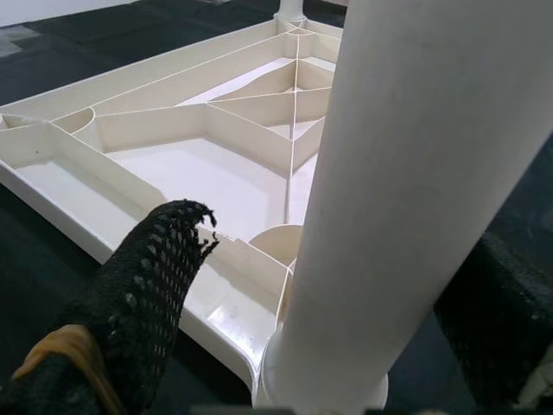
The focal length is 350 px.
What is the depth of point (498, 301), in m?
0.065
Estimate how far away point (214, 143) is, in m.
0.296
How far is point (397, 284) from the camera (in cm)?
6.6
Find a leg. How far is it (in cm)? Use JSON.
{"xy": [414, 189], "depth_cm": 5.7}
